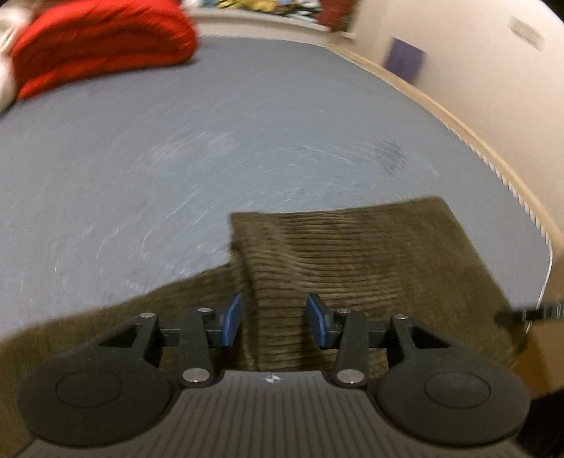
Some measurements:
Between the surface at (132,43) and the surface at (153,76), what's the distance in mm?
132 millimetres

Does the camera see the surface at (270,178) at a greater distance than the surface at (153,76)? (yes/no)
No

What distance separates the surface at (109,282) from the camera in mm?
197 millimetres

Which one is deeper in the image, the surface at (275,137) or the surface at (368,40)?
The surface at (368,40)

